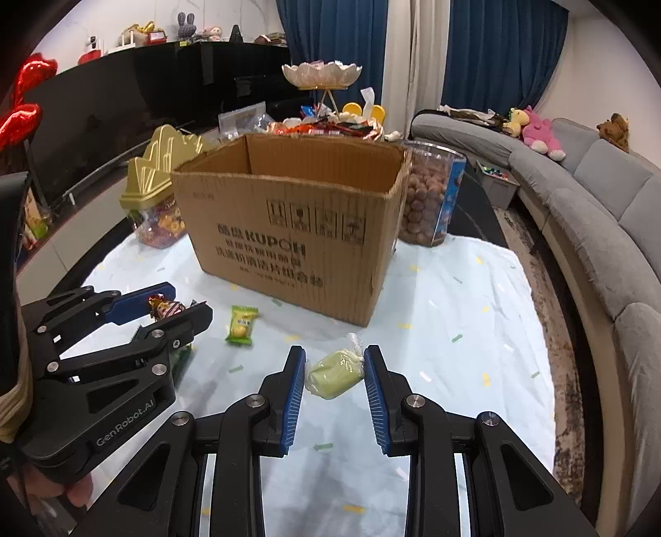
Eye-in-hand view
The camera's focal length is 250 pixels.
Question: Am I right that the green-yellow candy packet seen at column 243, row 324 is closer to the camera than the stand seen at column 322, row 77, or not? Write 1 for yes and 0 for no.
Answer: 1

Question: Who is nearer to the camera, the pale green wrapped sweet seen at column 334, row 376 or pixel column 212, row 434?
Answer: pixel column 212, row 434

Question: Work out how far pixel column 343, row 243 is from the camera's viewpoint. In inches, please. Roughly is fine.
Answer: 8in

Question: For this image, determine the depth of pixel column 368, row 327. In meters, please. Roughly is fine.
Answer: 0.26m

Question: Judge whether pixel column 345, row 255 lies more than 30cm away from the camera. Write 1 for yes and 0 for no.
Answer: 0

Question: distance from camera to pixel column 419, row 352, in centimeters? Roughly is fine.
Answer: 24cm

